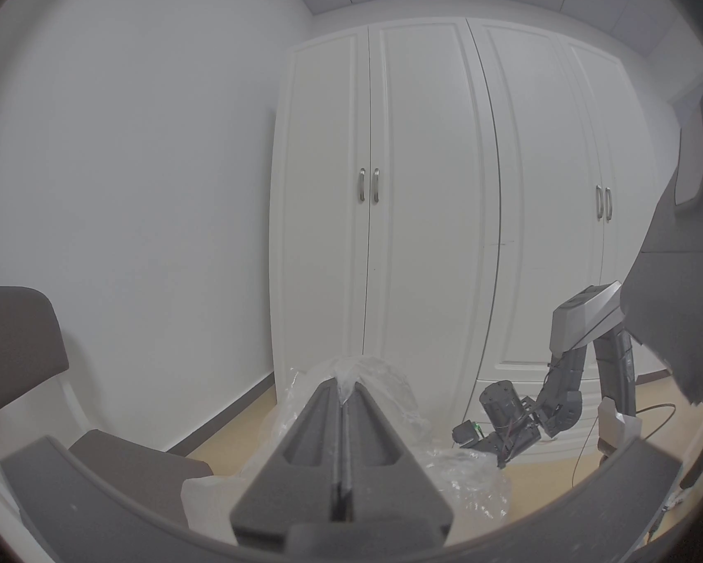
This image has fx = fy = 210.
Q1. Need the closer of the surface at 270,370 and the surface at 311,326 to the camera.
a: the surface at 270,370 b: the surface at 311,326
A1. b

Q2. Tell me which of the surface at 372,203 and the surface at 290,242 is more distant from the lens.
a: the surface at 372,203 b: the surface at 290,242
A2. b

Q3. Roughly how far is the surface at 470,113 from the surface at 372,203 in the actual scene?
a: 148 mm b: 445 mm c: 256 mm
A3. b

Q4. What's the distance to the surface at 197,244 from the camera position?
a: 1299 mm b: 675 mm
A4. b

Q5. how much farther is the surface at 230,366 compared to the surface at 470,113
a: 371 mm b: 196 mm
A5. a

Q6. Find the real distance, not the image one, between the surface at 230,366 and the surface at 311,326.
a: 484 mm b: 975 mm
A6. a

